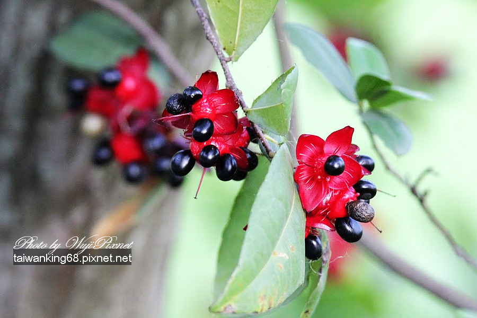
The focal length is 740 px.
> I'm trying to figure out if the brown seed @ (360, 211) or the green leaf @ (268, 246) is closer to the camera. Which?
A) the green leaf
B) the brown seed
A)
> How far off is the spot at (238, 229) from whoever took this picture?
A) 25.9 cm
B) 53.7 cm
A)
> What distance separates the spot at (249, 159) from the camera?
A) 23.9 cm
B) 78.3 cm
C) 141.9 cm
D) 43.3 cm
A)
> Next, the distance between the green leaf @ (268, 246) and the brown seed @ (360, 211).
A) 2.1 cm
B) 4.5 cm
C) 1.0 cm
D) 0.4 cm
B)
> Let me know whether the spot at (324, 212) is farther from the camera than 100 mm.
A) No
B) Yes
B)
